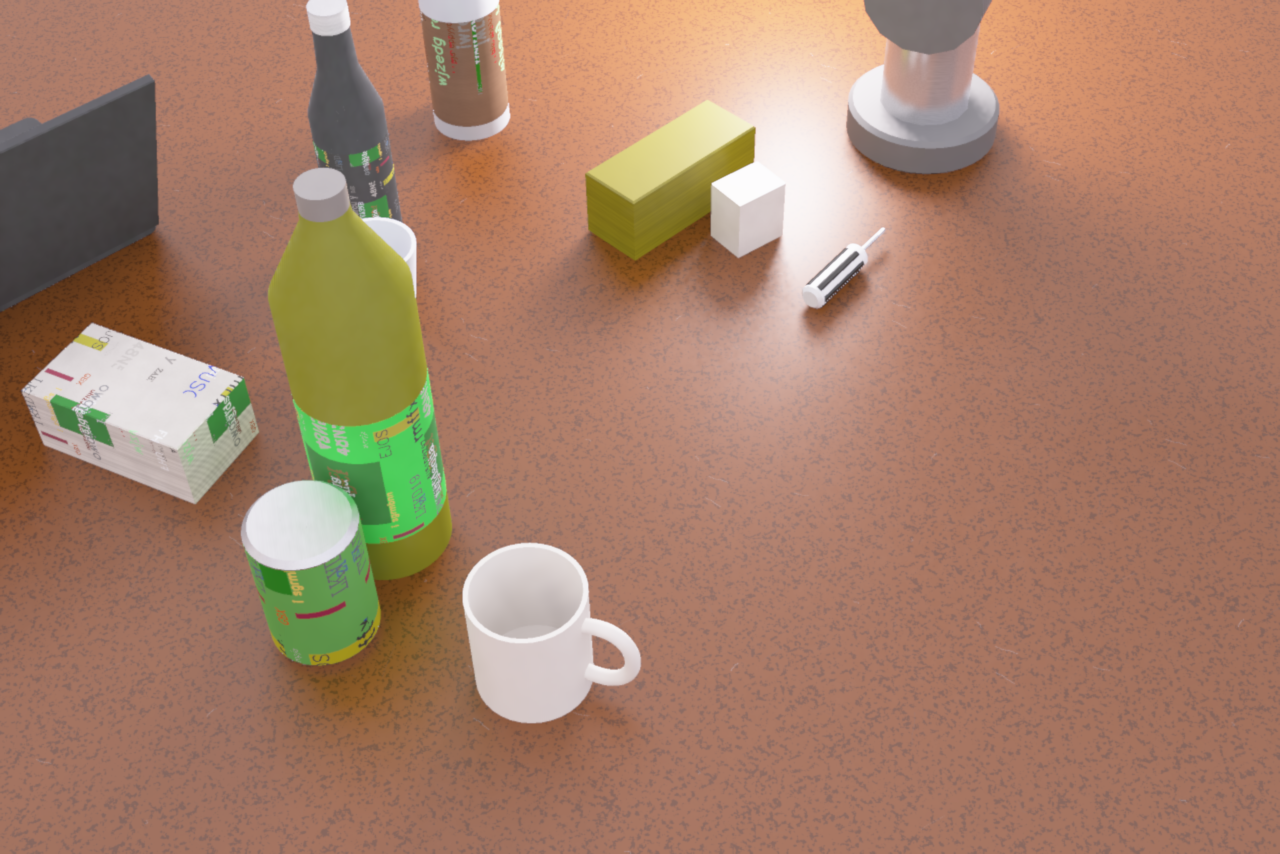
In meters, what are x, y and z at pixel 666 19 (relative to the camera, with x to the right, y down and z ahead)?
(0.026, -0.407, 1.598)

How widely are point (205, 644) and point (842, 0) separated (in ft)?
3.056

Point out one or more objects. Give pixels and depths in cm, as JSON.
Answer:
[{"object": "block", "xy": [666, 178], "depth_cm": 131.9}, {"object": "screwdriver", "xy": [836, 273], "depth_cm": 129.6}]

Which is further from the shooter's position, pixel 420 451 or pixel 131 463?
pixel 131 463

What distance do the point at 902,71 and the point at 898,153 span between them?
71 millimetres

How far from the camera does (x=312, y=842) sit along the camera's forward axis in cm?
97.6

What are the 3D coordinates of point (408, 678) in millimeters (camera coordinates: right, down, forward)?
(-153, 166, 1058)

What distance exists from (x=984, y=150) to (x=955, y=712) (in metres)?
0.591

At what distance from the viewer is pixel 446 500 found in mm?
1119

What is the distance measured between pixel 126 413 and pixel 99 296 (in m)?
0.218

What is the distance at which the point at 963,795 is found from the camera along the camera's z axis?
99.0 cm

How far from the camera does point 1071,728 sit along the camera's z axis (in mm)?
1022

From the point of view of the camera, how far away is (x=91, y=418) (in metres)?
1.149

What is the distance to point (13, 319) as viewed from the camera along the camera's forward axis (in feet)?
4.294

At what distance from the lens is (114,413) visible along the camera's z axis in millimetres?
1149

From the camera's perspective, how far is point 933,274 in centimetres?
132.6

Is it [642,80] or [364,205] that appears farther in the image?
[642,80]

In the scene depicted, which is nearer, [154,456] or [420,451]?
[420,451]
